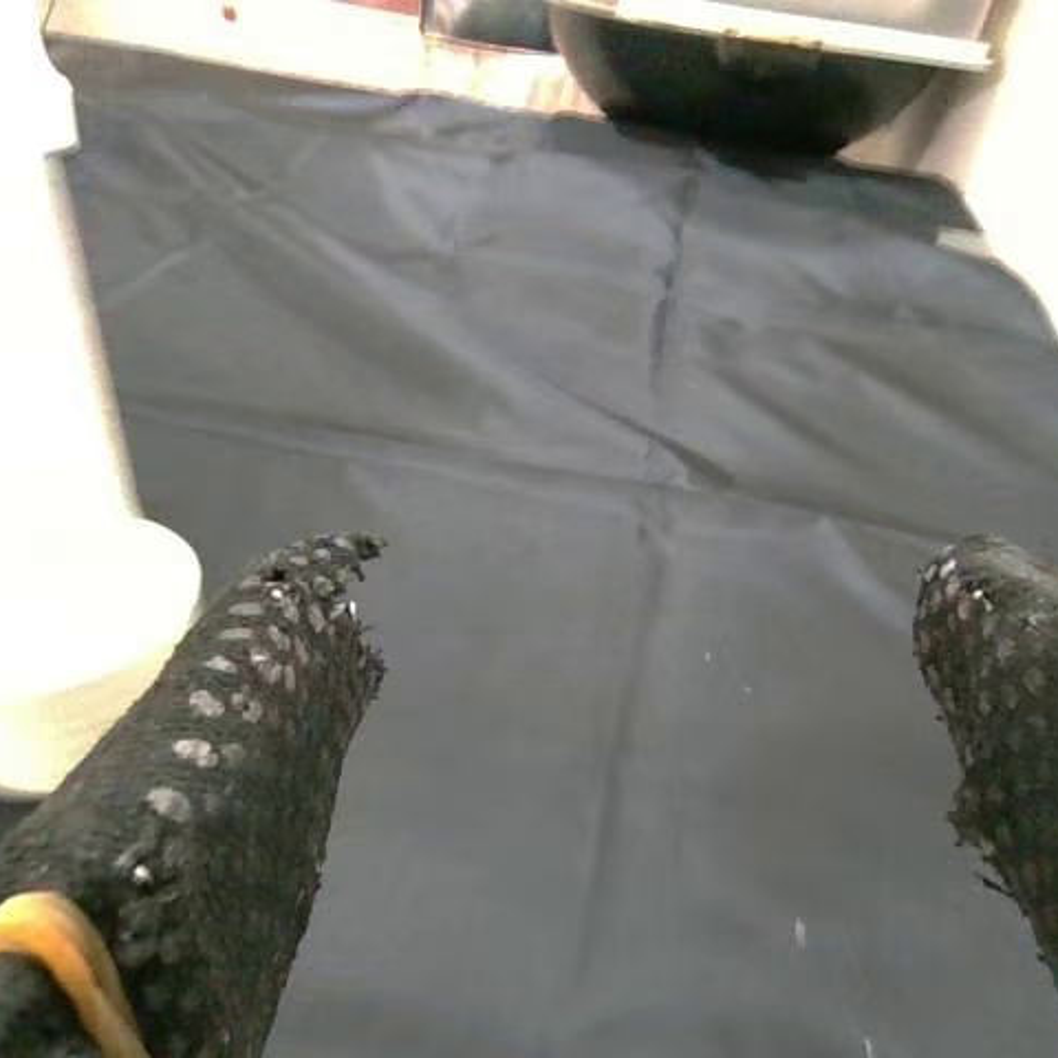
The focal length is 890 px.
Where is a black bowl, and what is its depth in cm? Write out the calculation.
Pixel: (728, 89)
Edges: (567, 60), (895, 116)
Size in the image = √((895 - 567)² + (116 - 60)²) = 333 px
Real size ≈ 30.7 cm
Distance from the camera = focal length · real size / size in the image = 890 · 30.7 / 333 = 82.1 cm
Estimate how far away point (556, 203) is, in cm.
60.1
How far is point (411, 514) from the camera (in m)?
0.310
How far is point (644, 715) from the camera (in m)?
0.244
